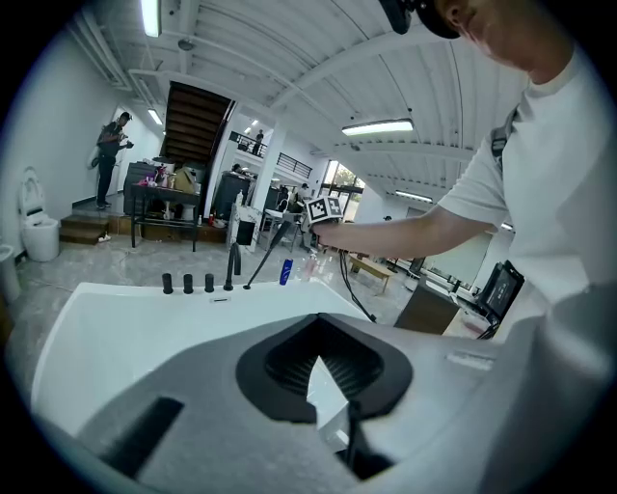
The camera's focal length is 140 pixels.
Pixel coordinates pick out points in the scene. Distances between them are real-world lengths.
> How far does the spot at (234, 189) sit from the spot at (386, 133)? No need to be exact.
309 cm
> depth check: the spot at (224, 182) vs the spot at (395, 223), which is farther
the spot at (224, 182)
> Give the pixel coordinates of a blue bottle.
(285, 272)
